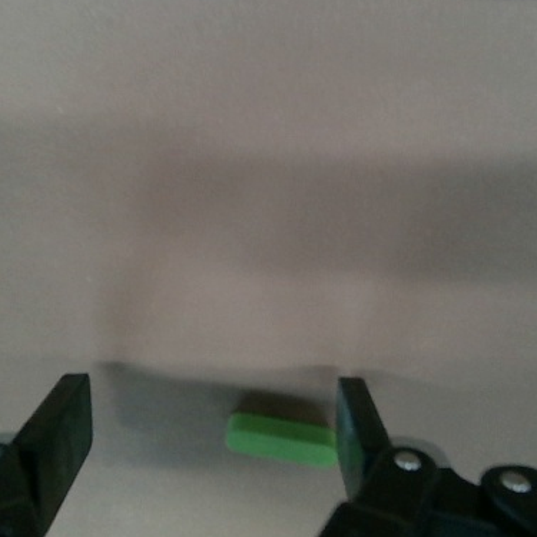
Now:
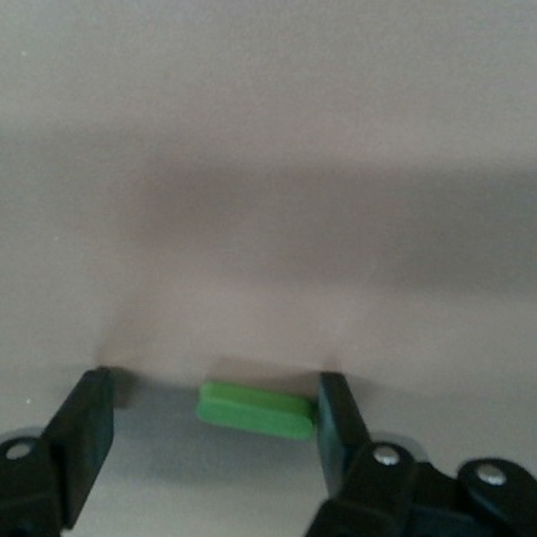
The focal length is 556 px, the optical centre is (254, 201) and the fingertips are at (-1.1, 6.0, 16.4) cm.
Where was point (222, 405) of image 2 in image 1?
[249, 436]
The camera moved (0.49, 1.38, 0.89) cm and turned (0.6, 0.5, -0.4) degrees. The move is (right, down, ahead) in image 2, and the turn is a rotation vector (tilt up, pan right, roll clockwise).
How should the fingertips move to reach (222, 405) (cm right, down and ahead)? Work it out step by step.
Match in image 1: (249, 436)
Lens distortion: small
With the camera's turn undone = (249, 436) rotated by (-0.6, -0.5, 0.4) degrees = (242, 443)
Disparity in y = 443 - 405 = 38 px
Pixels from centre = 443 - 201 = 242 px
Depth = (focal length × move down - pixels from centre × move ahead) / disparity = (556 × 1.38 - 242 × 0.89) / 38 = (767.28 - 215.38) / 38 = 551.9 / 38 = 14.5 cm
Right of the camera = (x - centre x) × depth / focal length = (222 - 254) × 14.5 / 556 = -0.8 cm
Down from the camera = (y - centre y) × depth / focal length = (405 - 201) × 14.5 / 556 = 5.3 cm
From the fingertips = (right, down, depth) - fingertips = (-0.8, 5.3, 14.5) - (-1.1, 6.0, 16.4) = (0.3, -0.7, -1.9) cm
Would closing now pinch that exact spot? yes
